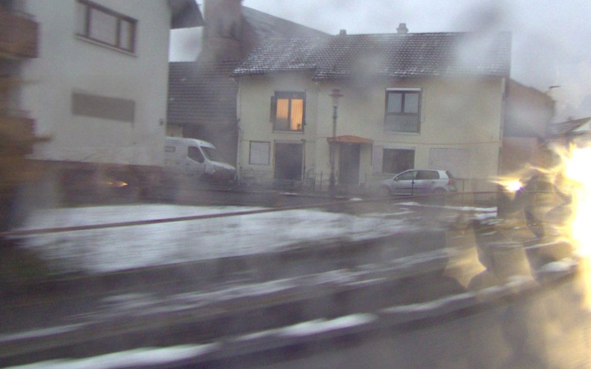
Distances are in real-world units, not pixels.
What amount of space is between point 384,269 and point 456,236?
3.07 m

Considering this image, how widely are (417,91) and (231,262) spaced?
22744 millimetres

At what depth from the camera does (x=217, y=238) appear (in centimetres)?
769

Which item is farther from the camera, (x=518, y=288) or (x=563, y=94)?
(x=563, y=94)

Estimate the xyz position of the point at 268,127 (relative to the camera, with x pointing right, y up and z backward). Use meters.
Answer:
(-1.51, 3.14, -31.38)

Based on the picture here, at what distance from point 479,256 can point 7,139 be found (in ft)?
20.4

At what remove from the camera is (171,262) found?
6.69 meters

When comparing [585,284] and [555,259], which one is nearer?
[585,284]

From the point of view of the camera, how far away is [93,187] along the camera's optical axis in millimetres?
15369

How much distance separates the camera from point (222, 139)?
32020 mm

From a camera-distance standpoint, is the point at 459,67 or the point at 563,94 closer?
the point at 459,67

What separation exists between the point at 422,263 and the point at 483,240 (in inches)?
75.0

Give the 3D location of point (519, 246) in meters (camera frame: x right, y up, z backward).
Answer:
(3.62, -0.95, -8.91)

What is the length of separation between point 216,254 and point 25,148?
2519 millimetres

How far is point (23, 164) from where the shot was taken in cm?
581

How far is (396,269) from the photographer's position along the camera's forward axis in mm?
6909

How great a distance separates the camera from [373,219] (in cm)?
1003

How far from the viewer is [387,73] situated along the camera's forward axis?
2807 cm

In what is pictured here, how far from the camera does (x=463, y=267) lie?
765 centimetres

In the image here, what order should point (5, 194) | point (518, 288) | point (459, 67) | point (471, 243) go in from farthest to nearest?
1. point (459, 67)
2. point (471, 243)
3. point (518, 288)
4. point (5, 194)

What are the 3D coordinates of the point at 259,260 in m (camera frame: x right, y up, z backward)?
(-0.47, -0.97, -7.36)

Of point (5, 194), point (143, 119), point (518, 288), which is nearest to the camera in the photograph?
point (5, 194)

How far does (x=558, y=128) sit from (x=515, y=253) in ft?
91.5
